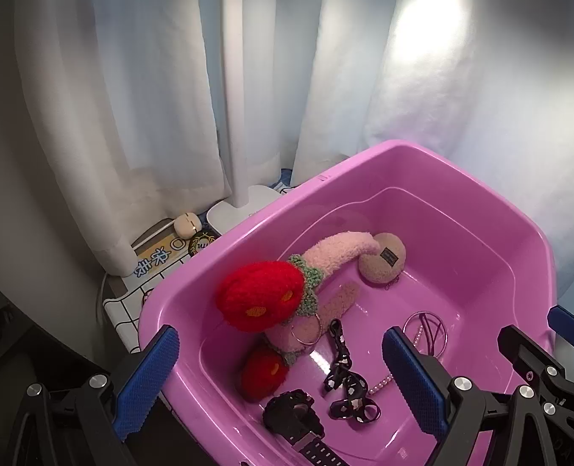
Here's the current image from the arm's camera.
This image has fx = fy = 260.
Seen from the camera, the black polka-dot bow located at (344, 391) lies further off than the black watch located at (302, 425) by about 3.1 inches.
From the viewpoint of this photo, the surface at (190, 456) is 24.2 inches away.
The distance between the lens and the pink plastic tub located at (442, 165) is 10.6 inches.
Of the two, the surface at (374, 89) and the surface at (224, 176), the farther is the surface at (224, 176).
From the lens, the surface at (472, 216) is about 10.5 inches away.
